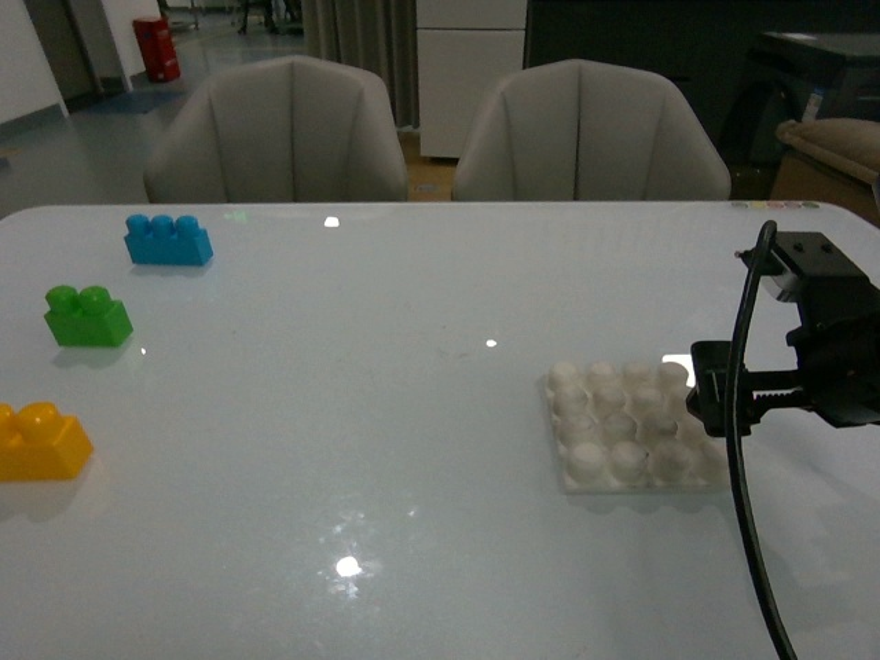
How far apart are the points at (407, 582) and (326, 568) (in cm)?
5.3
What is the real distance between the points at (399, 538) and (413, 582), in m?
0.031
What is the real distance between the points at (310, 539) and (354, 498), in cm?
4.1
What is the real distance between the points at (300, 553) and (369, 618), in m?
0.067
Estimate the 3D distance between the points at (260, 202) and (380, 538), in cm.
75.2
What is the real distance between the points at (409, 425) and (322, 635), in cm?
15.3
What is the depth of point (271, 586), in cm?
34.5
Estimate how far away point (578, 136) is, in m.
1.012
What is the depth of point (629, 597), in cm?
33.8
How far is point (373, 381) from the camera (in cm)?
50.2
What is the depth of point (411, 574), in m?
0.351
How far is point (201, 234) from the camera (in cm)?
65.1
